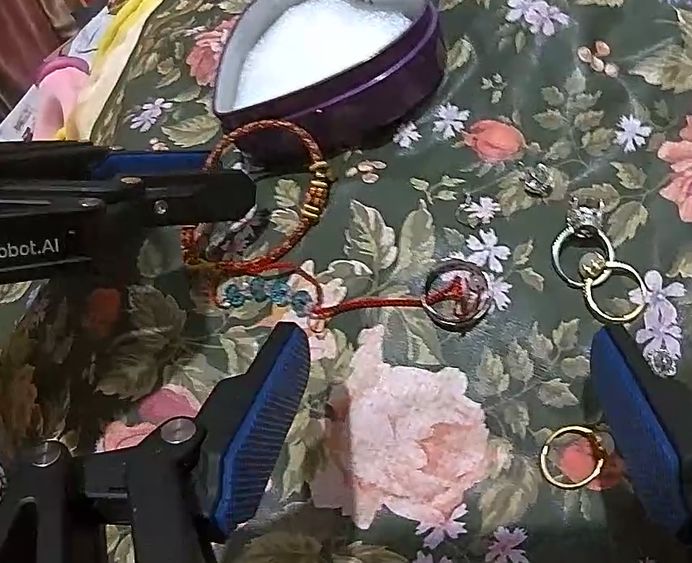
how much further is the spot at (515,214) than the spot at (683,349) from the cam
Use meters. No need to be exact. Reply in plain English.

Looks like 0.04m.

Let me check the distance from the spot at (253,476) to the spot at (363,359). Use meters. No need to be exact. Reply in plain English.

Around 0.07m.

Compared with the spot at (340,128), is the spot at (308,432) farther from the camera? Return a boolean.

false

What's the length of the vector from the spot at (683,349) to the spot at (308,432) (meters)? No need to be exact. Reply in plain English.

It comes to 0.12m.

